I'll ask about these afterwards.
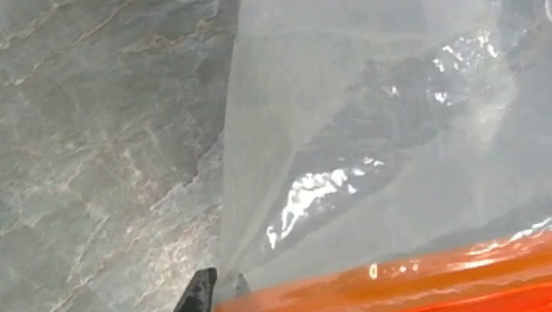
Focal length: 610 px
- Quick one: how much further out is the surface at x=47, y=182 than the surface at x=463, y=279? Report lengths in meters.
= 0.170
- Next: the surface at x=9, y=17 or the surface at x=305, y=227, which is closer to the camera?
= surface at x=9, y=17
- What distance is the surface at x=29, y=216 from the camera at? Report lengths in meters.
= 0.266
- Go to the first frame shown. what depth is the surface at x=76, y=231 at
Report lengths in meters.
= 0.275
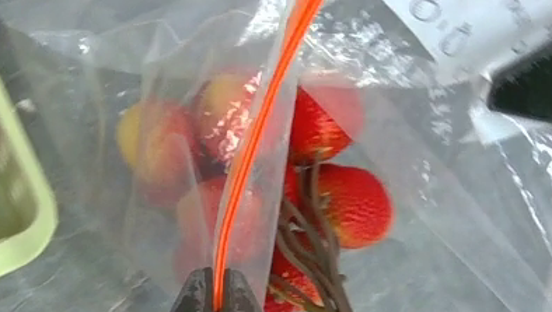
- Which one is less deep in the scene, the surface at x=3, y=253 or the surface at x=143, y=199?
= surface at x=3, y=253
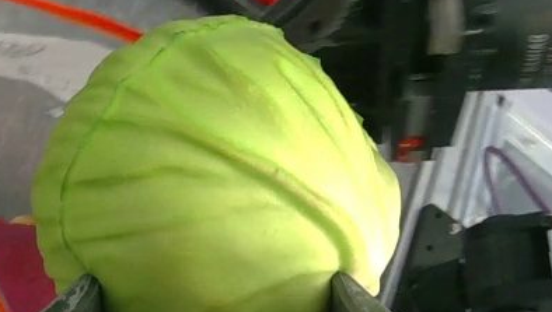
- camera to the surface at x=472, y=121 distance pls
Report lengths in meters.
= 0.711
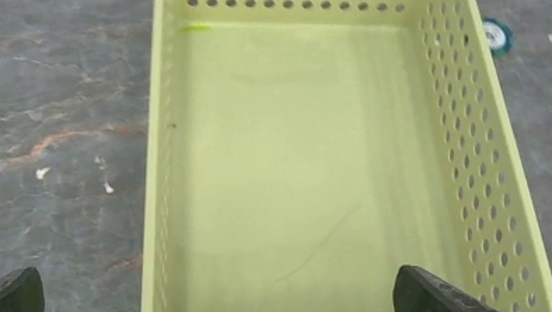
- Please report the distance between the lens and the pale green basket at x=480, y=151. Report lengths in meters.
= 0.392
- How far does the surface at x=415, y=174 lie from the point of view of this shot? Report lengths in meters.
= 0.435
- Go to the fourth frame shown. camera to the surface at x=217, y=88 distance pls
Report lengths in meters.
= 0.454
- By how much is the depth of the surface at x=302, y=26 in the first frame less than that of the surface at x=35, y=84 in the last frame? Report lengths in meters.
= 0.116
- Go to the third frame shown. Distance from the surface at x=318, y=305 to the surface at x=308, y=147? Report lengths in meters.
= 0.035
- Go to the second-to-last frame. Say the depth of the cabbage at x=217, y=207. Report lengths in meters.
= 0.126
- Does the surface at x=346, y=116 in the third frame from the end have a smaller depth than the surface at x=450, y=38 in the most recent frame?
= Yes
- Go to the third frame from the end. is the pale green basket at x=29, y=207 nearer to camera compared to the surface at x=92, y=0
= Yes
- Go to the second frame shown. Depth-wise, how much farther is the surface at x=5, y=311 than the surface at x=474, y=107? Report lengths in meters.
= 0.062
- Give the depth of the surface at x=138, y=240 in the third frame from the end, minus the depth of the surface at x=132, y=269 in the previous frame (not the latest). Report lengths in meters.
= 0.180
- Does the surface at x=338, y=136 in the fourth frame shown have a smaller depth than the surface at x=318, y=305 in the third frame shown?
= No
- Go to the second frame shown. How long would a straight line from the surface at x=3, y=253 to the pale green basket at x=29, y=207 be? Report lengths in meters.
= 0.027
